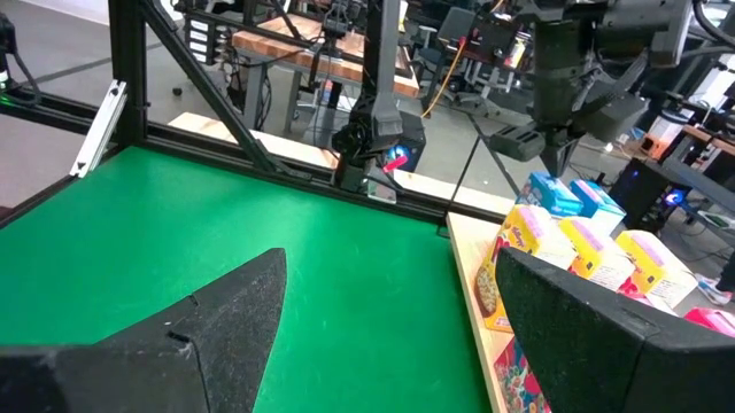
How far is the surface at column 664, row 195 from me, looking through this camera in inches?
110.2 inches
What is the direct line distance between the surface at column 578, row 247 and the surface at column 72, row 296 in inches?
19.4 inches
I want the depth gap: how far behind the surface at column 578, row 247 is the surface at column 186, row 239 in inches?
3.2 inches
The surface at column 655, row 249 vs the surface at column 247, row 46: is the first one farther from the camera? Write 1 for yes and 0 for no.
0
